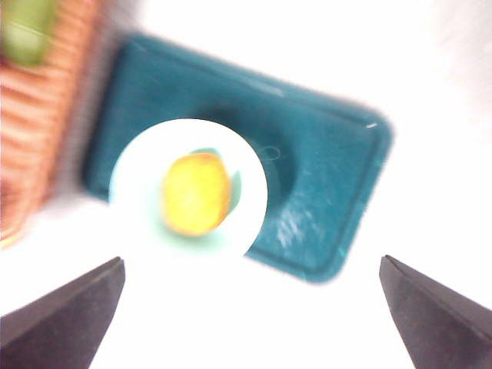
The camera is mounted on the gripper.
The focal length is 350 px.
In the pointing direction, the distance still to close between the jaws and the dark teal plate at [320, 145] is 19.5 centimetres.
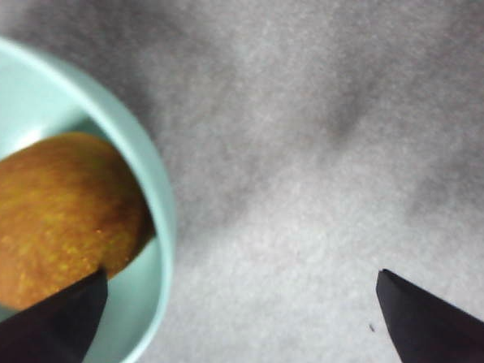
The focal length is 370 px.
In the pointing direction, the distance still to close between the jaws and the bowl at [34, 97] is 4.2 centimetres.
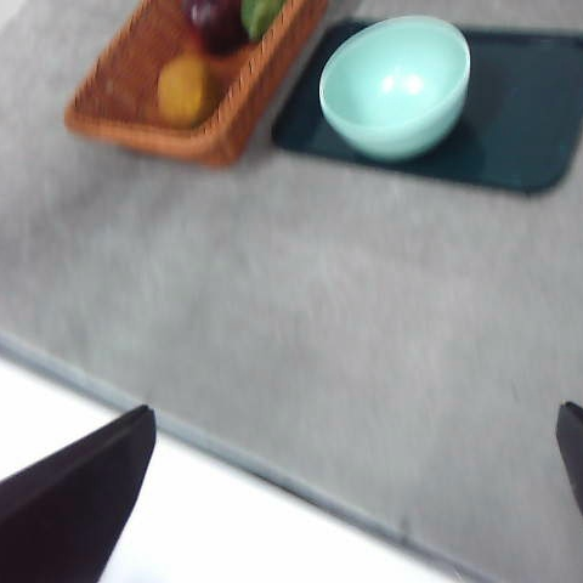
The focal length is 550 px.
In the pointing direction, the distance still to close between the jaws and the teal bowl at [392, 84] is 40.9 centimetres.
